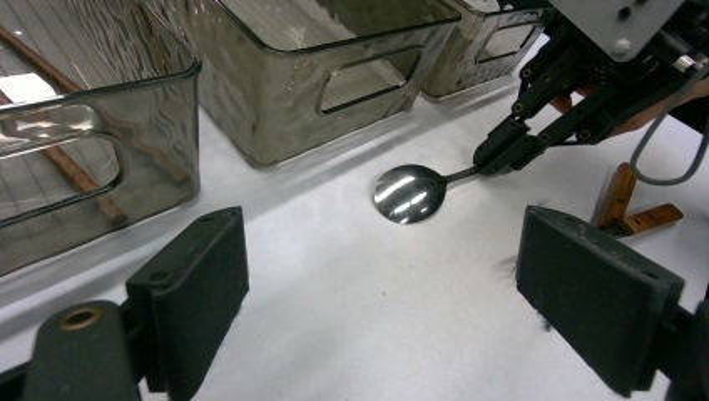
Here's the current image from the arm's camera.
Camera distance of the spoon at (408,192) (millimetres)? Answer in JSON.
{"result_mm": 233}

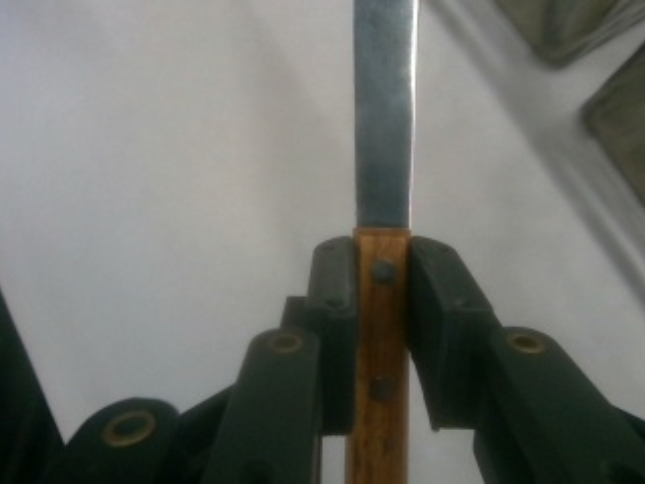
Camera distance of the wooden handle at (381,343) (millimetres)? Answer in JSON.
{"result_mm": 87}

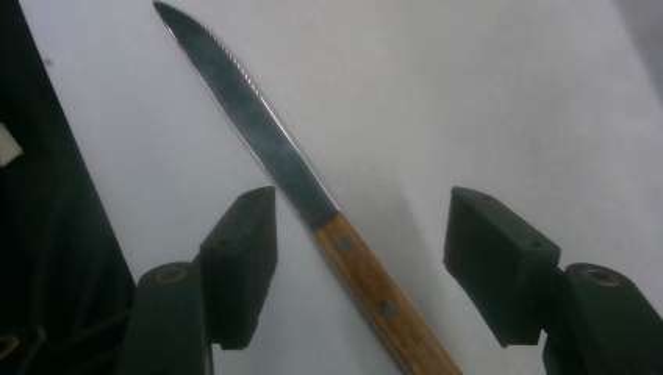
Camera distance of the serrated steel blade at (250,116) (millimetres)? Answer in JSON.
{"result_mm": 130}

